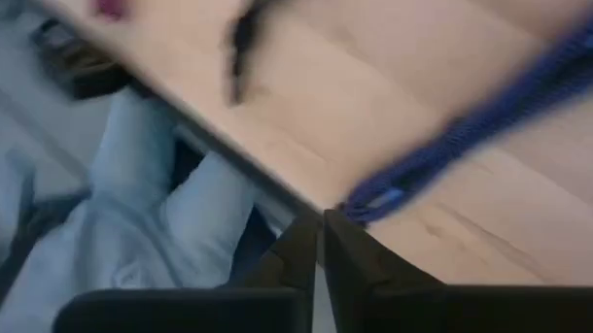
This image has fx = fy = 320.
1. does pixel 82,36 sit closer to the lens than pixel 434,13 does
Nope.
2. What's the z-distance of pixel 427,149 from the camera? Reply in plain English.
Looks like 16.8 cm.
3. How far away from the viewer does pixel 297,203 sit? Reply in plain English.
It's about 23.8 cm away.
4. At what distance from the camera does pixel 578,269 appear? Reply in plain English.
16.5 cm from the camera.
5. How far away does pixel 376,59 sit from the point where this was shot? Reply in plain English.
It's about 17.0 cm away.
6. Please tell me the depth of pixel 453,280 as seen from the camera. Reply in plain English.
20.2 cm from the camera.
